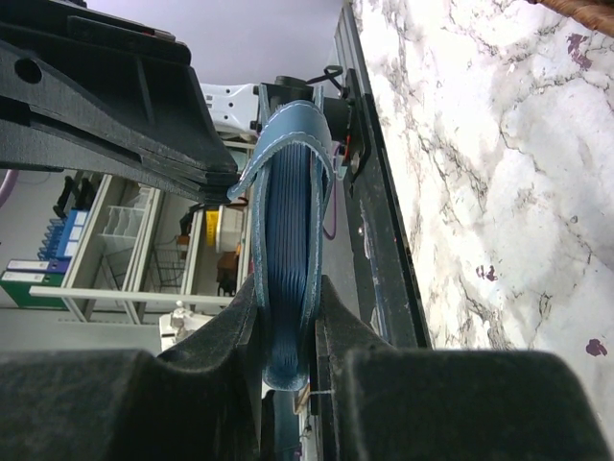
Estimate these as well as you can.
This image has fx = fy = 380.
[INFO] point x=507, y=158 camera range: 9.2 inches
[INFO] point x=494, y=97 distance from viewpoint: 9.9 inches
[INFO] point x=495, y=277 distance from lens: 9.4 inches
